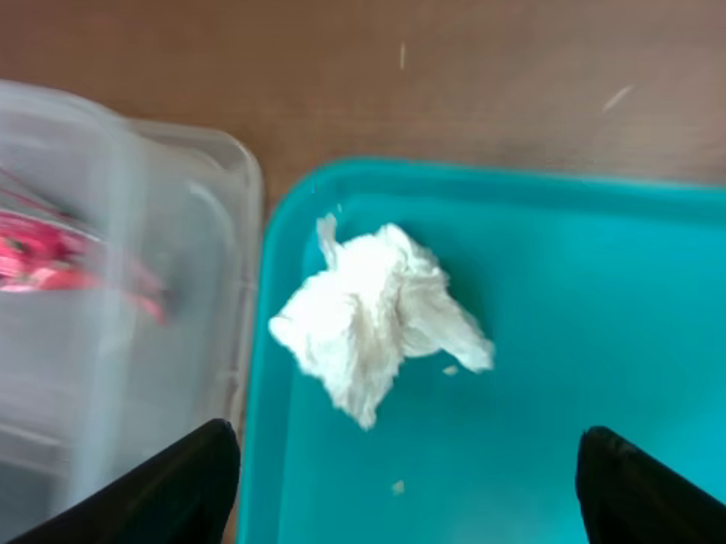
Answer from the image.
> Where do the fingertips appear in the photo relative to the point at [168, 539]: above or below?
Above
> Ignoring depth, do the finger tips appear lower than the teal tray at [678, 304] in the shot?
Yes
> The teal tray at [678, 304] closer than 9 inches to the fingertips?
Yes
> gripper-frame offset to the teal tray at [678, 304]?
4.3 inches right / 1.0 inches down / 4.0 inches forward
